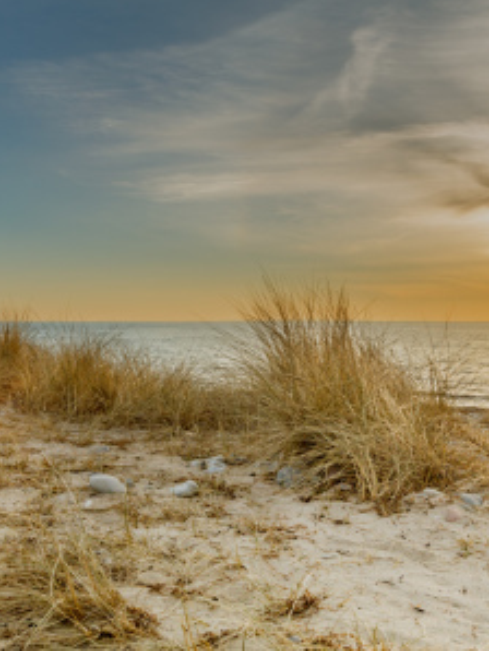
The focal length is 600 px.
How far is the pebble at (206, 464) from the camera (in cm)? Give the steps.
Endpoints: (190, 467), (226, 464)
Physical size ≈ 27.3 cm
Size in the image = √((226 - 190)² + (467 - 464)²) = 36 px
Distance = focal length × physical size / size in the image = 600 × 27.3 / 36 = 455.0 cm
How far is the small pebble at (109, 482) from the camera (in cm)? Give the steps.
Endpoints: (88, 485), (126, 485)
Physical size ≈ 22.5 cm
Size in the image = 126 - 88 = 38 px
Distance = focal length × physical size / size in the image = 600 × 22.5 / 38 = 355.3 cm
